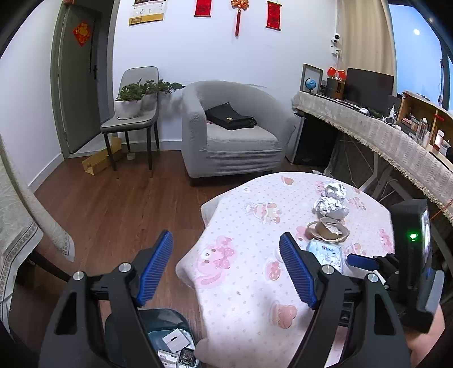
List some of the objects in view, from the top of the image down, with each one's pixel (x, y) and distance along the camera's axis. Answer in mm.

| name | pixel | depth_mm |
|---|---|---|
| small blue globe | [311, 84] | 1290 |
| potted green plant | [151, 88] | 1050 |
| potted green plant | [127, 104] | 978 |
| black folded cloth | [223, 115] | 1193 |
| gray chair | [147, 119] | 1036 |
| gray armchair | [208, 149] | 976 |
| cardboard box | [96, 163] | 1180 |
| crumpled foil ball | [336, 190] | 302 |
| crumpled foil ball | [333, 208] | 241 |

